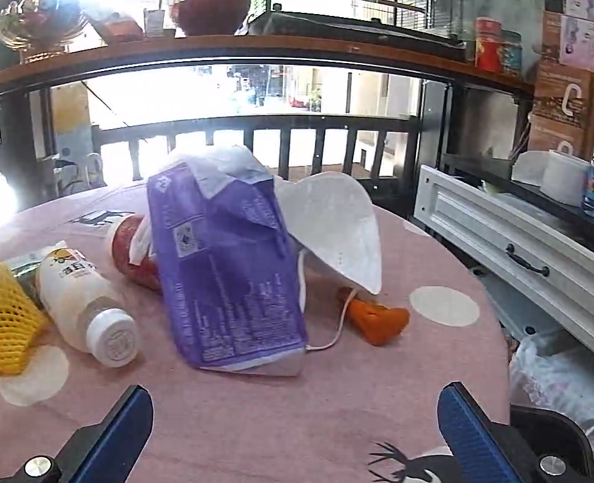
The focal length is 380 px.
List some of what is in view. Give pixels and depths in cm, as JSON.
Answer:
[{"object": "purple packet", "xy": [229, 277], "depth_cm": 24.7}, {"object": "dark bin", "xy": [569, 441], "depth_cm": 35.4}]

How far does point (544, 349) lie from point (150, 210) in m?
0.786

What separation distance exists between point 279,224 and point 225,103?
121.6 cm

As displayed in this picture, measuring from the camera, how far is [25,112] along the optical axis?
858 mm

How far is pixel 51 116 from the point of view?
103.3cm

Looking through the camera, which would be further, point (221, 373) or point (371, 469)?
point (221, 373)

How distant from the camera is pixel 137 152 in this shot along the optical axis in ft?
4.022

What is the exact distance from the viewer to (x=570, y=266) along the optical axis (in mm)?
518

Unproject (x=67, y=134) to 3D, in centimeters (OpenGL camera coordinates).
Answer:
(-83.1, 41.4, -116.1)

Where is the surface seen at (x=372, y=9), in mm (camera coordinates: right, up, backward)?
(260, 829, -1136)

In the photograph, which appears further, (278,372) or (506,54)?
(506,54)

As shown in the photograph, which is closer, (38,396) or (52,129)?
(38,396)

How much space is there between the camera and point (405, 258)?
0.423m

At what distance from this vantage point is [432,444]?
195 mm

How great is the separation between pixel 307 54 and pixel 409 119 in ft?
2.821

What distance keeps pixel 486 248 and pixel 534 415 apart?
39.5 cm

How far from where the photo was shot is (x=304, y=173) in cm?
150.0

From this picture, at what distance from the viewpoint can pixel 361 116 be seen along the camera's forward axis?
1.437 meters
